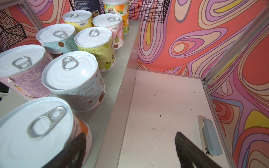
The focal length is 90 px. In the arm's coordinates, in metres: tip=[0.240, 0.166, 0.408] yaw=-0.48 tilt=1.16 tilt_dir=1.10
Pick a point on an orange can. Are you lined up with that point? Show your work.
Orange can: pixel (36, 130)
Spot straight below the gripper: (129, 159)
Error right in the picture: about -0.086 m
Error up in the picture: about 0.004 m
Picture right, in the arm's axes = (cos(yaw), sin(yaw)) = (cos(-0.48), sin(-0.48)) = (0.887, -0.462)
Picture up, in the arm's axes = (-sin(yaw), cos(yaw)) = (0.462, 0.887)
Move = error right * picture right + error up * picture up = -0.086 * (0.887, -0.462) + 0.004 * (0.462, 0.887) = (-0.074, 0.043) m
Goal = tip + move = (0.240, 0.166) + (-0.074, 0.043) = (0.166, 0.209) m
Length of the move = sqrt((-0.074)^2 + 0.043^2) = 0.086 m
Lined up (within 0.02 m)? 0.086 >= 0.02, so no
